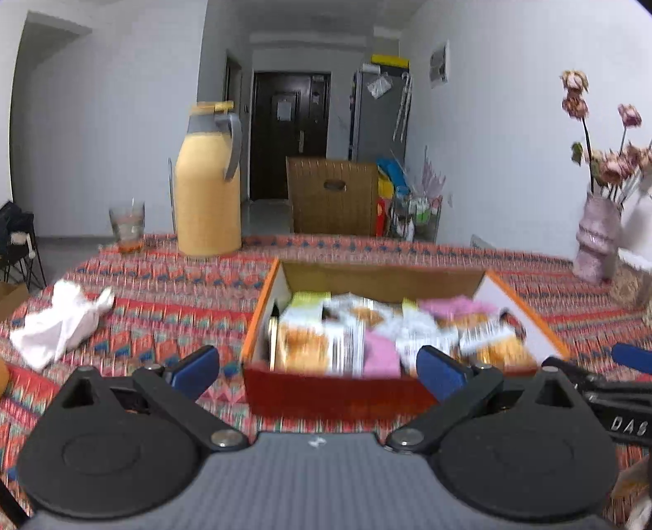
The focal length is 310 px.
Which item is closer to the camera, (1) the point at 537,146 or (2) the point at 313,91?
(1) the point at 537,146

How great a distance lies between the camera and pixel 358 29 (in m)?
3.253

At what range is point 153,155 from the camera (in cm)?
239.4

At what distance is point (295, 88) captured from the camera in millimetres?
4158

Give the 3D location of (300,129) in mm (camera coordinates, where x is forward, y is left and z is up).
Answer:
(4428, 378, 2082)

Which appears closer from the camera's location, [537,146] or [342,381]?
[342,381]

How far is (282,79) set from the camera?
4083 millimetres

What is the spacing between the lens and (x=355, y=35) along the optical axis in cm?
347.3

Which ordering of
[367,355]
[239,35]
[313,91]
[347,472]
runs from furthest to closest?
[313,91], [239,35], [367,355], [347,472]

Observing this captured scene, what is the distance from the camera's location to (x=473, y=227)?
5.281 ft

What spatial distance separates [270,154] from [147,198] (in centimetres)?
242.0

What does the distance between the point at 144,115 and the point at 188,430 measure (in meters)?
3.052

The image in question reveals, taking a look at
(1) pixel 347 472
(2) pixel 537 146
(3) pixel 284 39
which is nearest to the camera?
(1) pixel 347 472

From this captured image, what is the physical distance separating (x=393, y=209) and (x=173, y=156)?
1.968 metres

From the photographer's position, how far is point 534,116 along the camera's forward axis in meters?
0.987

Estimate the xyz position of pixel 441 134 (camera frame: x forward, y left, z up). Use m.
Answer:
(2.027, -0.855, 0.960)

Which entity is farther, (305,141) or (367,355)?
(305,141)

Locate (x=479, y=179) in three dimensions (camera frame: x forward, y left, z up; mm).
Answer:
(1533, -858, 477)

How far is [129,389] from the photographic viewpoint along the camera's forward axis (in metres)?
0.077

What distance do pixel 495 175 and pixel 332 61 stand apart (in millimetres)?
3769

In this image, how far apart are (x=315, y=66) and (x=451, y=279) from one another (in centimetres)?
468.9

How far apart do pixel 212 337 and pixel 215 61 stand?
3179 millimetres

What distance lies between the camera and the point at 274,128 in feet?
14.408
